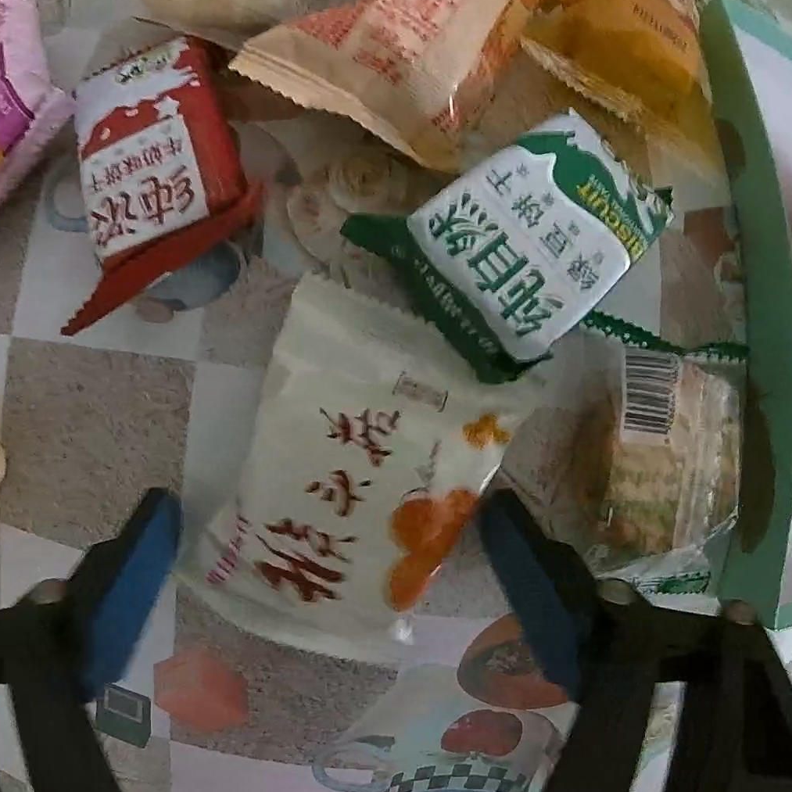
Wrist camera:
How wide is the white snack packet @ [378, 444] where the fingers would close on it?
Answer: Approximately 51mm
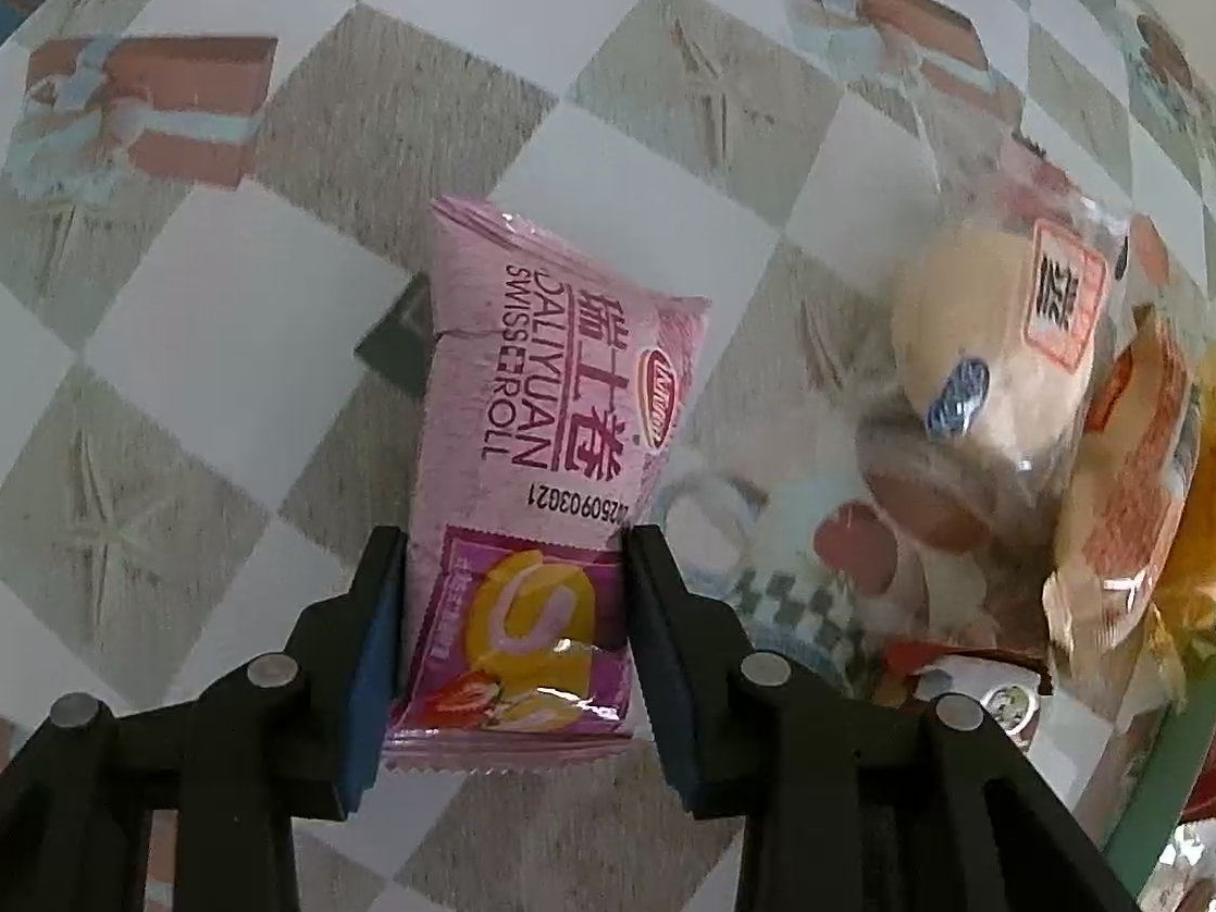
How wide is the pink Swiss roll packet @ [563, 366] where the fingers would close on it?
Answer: Approximately 38mm
